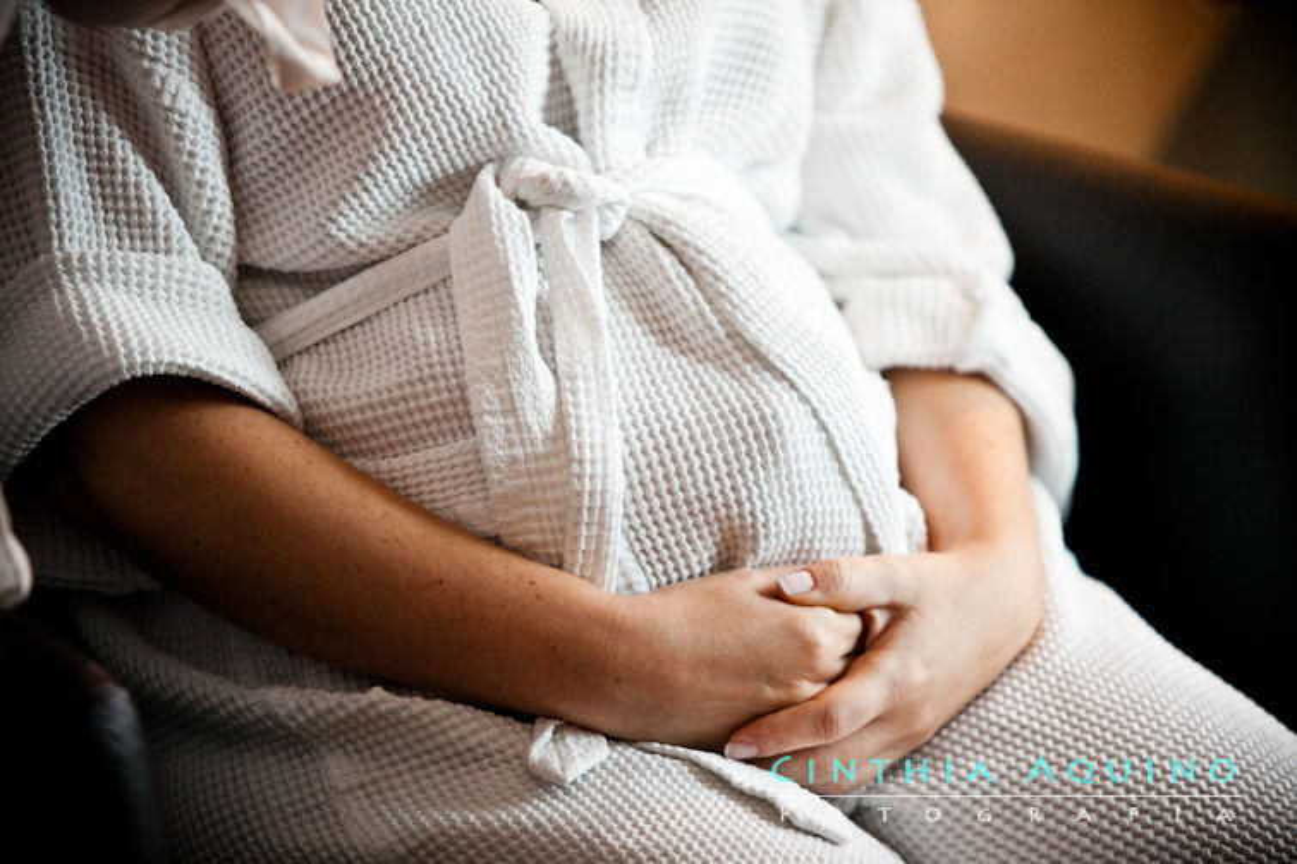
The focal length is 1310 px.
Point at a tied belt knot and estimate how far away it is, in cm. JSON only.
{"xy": [566, 191], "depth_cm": 57.9}
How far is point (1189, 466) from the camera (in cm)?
70.8
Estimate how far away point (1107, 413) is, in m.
0.751
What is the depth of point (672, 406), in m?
0.572
